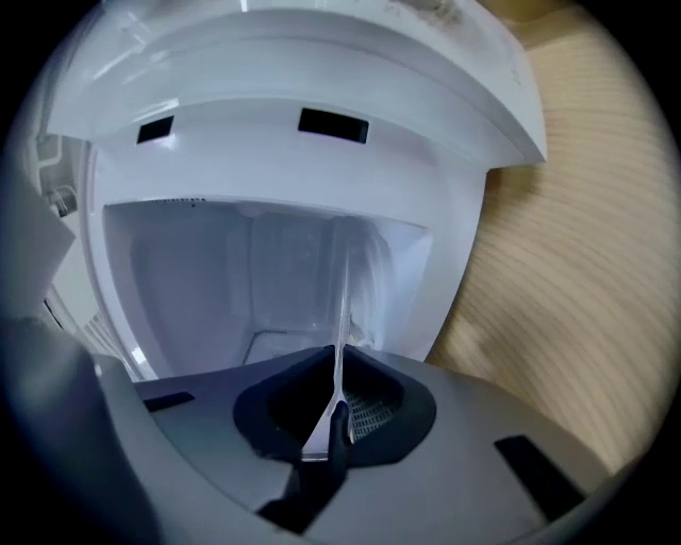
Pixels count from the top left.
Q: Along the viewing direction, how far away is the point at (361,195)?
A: about 2.2 in
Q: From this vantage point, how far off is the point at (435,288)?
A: about 3.0 in
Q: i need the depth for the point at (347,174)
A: about 2.1 in
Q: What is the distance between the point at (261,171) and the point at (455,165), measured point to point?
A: about 3.3 in
